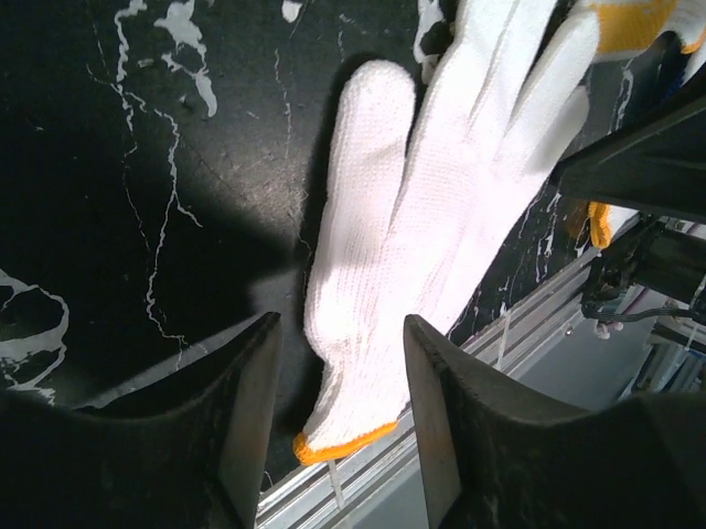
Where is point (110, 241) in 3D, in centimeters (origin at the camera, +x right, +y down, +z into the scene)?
(-6.1, -0.7, 11.3)

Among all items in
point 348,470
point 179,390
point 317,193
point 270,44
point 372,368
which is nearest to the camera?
point 179,390

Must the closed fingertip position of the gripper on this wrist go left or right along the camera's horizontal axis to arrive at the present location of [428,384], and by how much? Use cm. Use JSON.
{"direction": "right", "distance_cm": 2.1}

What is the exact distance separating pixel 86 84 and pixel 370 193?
3.49 inches

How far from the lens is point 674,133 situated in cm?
19.2

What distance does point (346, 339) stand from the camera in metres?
0.178

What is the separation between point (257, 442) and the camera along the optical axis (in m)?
0.109

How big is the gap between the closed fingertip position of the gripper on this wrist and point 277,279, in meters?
0.028

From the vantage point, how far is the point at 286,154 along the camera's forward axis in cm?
13.5

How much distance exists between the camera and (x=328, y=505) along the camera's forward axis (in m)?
0.254

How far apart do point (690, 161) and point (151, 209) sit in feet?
0.730

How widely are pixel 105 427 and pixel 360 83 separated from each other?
120 mm

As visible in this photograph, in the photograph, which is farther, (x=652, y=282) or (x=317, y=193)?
(x=652, y=282)

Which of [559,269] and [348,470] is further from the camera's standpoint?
[559,269]

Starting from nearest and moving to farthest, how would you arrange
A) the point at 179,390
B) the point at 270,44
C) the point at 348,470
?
the point at 179,390 < the point at 270,44 < the point at 348,470

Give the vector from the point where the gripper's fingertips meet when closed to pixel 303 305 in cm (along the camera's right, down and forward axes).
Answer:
(-1.5, -0.4, 2.0)

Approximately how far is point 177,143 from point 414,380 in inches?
3.64

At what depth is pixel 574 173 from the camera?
0.697 feet

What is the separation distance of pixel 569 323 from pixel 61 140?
0.423 meters

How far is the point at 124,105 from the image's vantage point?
0.333 ft

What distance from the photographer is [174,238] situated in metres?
0.124

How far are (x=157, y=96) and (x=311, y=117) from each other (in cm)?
4.7

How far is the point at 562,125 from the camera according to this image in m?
0.218

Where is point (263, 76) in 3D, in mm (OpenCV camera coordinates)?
(-23, -54, 120)

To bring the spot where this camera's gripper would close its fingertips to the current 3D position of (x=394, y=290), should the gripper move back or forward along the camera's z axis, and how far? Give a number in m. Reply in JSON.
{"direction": "forward", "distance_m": 0.034}

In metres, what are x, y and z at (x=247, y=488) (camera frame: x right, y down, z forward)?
(-0.022, 0.051, 0.099)

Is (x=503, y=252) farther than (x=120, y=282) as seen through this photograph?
Yes
